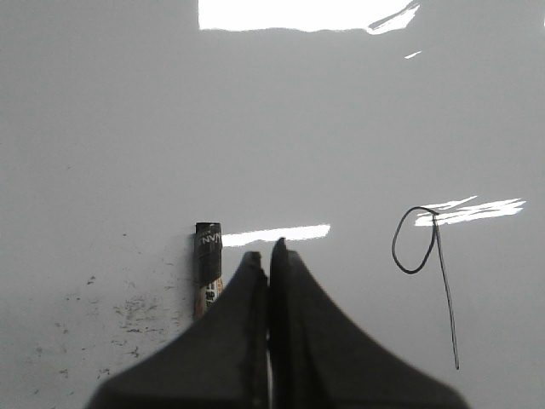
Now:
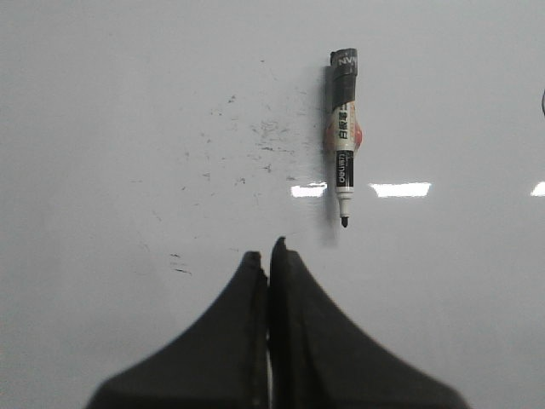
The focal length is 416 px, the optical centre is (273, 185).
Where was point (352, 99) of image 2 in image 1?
[219, 275]
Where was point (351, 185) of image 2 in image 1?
hidden
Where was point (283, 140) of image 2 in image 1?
[151, 318]
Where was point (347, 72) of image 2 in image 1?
[211, 250]
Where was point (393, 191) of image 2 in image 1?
hidden
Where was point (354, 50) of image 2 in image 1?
[218, 225]
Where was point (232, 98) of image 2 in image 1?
[92, 278]
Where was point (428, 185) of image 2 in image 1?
hidden
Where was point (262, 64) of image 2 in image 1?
[124, 238]
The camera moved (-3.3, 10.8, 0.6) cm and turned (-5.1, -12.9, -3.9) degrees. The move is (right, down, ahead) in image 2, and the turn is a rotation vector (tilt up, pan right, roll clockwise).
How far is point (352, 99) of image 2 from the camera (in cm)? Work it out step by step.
Match in image 1: (219, 275)
Lens distortion: small
Without the rotation = (219, 275) rotated by (5.1, 12.9, 3.9) degrees = (309, 236)
Disparity in y = 236 - 99 = 137 px
Pixels from centre = 236 - 185 = 51 px
Depth = (focal length * move down - pixels from centre * move ahead) / disparity = (416 * 10.8 - 51 * 0.6) / 137 = (4492.8 - 30.6) / 137 = 4462.2 / 137 = 32.6 cm
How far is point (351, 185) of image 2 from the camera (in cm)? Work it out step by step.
Match in image 1: hidden, so can't triangulate
Depth: about 31.9 cm
